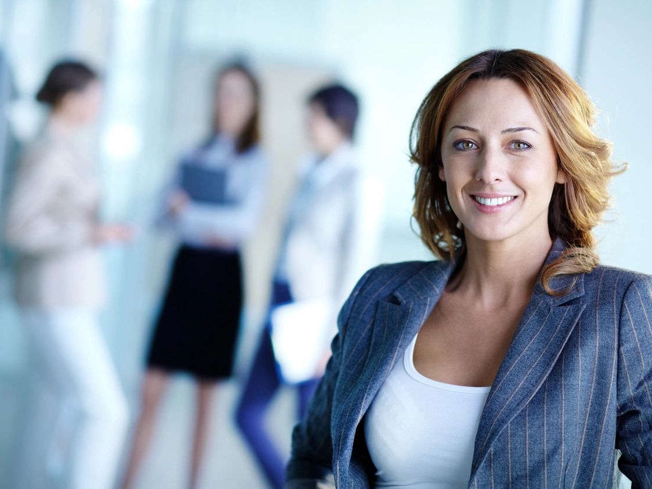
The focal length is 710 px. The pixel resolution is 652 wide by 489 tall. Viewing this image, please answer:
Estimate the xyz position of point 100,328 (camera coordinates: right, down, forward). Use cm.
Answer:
(-136, 51, 428)

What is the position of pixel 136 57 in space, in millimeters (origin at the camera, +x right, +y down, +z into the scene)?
(-1145, -1130, 4284)

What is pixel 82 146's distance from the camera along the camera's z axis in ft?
11.9

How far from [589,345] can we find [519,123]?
42cm

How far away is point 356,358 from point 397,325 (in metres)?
0.11

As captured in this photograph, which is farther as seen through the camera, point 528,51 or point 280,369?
point 280,369

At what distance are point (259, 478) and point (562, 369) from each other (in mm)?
2794

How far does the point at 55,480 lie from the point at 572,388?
9.42 ft

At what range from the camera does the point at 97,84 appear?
321 cm

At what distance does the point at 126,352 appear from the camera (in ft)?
15.2

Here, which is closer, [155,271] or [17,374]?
[17,374]

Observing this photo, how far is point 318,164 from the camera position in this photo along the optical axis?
325 cm

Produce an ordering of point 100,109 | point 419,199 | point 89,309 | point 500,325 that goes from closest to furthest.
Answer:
point 500,325 → point 419,199 → point 89,309 → point 100,109

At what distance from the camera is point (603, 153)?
1369 mm

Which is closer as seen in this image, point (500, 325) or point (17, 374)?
point (500, 325)

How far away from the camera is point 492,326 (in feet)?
4.55

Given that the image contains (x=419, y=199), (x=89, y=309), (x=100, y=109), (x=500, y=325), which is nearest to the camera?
(x=500, y=325)

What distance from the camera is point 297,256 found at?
10.4ft

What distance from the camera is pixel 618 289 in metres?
1.21

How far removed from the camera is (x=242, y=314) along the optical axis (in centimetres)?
341

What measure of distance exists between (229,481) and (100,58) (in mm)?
2412

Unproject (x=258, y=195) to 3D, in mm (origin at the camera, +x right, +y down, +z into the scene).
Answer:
(-339, -246, 3571)

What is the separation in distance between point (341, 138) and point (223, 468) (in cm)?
190
